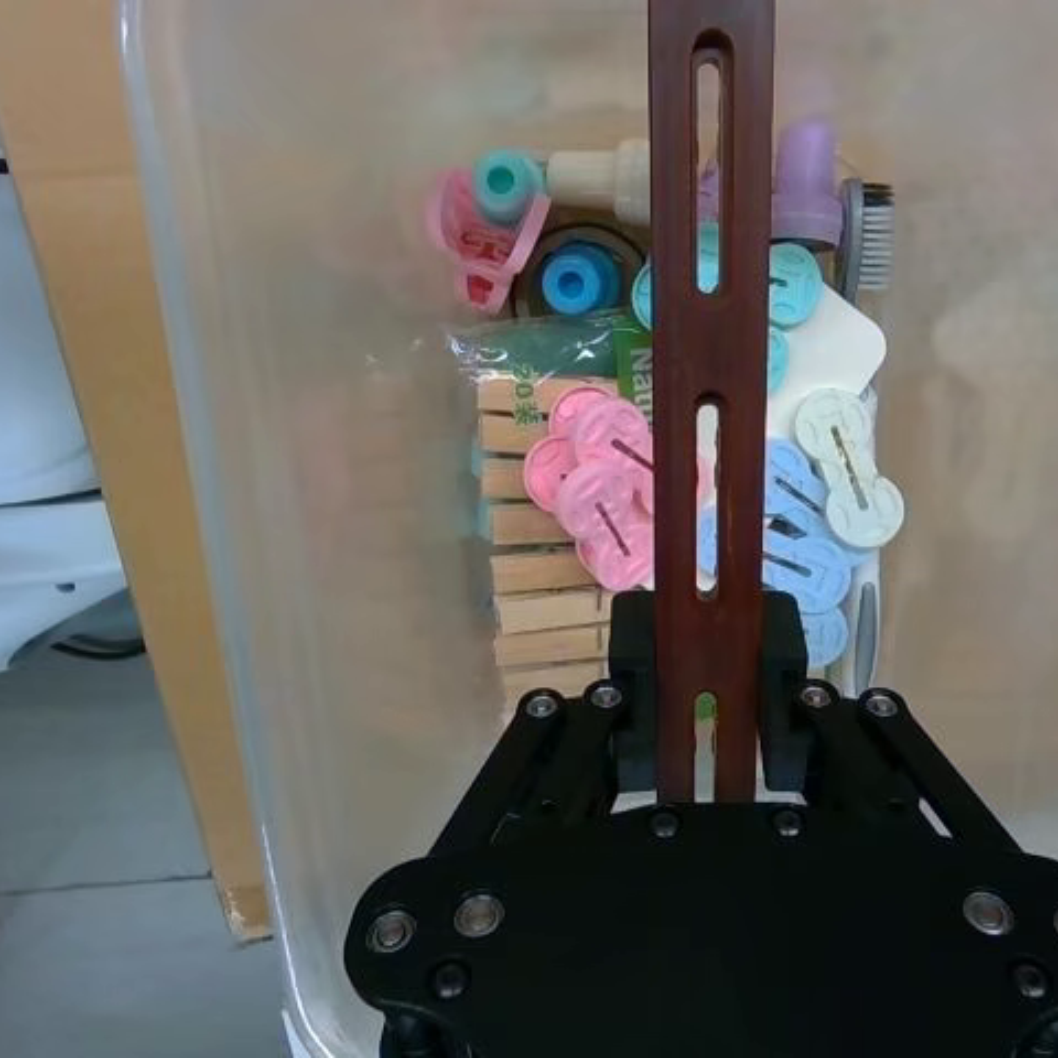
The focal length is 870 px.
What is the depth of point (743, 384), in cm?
14.9
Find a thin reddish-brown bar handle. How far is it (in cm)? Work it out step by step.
Pixel: (708, 336)
Edges: (653, 400), (763, 400)
Apparent size = 763 − 653 = 110 px
Actual size ≈ 1.9 cm
Distance = focal length × actual size / apparent size = 870 × 1.9 / 110 = 15.0 cm
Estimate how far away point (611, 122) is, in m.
0.286
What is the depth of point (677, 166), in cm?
14.0
